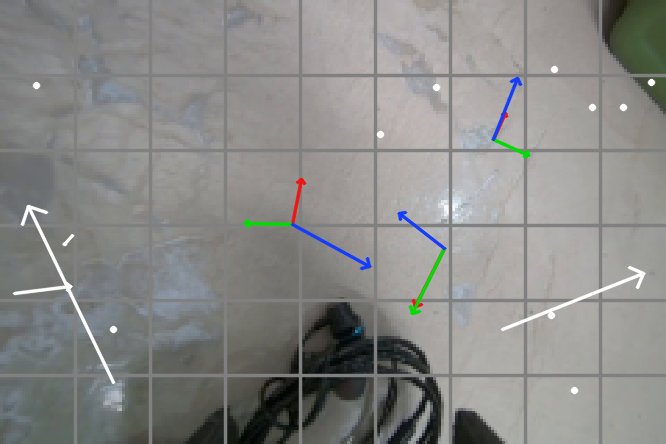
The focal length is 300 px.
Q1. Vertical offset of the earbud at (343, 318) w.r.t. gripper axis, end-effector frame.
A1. Up by 2.5 centimeters.

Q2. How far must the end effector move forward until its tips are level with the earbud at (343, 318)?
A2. 1.8 centimeters.

